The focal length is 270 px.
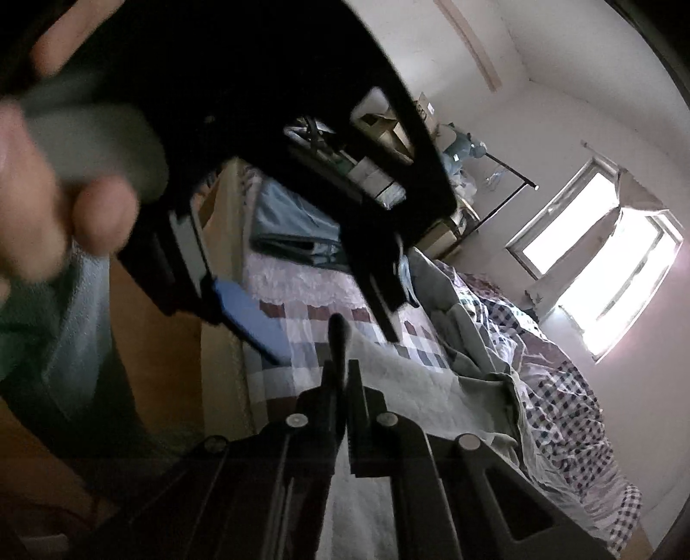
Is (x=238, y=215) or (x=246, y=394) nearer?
(x=246, y=394)

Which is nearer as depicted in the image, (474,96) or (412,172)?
(412,172)

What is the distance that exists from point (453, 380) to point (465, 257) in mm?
1518

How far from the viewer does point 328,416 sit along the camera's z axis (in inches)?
3.29

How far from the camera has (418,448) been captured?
6.4 centimetres

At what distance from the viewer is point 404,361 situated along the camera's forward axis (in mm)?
260

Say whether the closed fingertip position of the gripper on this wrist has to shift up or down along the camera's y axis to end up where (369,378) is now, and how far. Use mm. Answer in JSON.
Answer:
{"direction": "down", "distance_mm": 32}

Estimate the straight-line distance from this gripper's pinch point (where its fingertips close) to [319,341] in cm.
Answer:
10.2

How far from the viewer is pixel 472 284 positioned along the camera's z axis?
1.200 meters

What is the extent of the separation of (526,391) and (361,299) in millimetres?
799

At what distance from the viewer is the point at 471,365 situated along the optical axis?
37.1 cm

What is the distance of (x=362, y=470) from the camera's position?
6.6 centimetres

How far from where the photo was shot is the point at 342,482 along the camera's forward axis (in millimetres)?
147

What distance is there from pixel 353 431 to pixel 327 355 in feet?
0.478

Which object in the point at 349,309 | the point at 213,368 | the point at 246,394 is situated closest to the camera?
the point at 246,394

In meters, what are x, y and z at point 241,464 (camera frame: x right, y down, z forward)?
(-0.028, 0.046, 0.060)

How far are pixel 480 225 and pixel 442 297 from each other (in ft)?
4.144

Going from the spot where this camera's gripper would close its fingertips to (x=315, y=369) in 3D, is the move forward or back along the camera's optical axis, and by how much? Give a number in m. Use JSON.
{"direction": "forward", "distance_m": 0.078}

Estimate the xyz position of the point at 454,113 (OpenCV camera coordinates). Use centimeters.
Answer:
(98.0, -159.6, 171.9)

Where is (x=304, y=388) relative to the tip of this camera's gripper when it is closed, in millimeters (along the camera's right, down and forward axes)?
(-29, 31, 63)

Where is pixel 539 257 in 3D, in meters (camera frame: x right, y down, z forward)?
(1.302, -0.274, 1.372)

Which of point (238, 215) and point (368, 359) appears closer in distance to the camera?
point (368, 359)

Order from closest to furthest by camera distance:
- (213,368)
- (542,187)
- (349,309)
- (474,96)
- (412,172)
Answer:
(412,172)
(213,368)
(349,309)
(542,187)
(474,96)

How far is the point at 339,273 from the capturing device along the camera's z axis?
0.311 meters

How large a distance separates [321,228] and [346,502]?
302 millimetres

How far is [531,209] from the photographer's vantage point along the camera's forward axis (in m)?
1.398

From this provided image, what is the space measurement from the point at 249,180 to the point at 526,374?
1.018 m
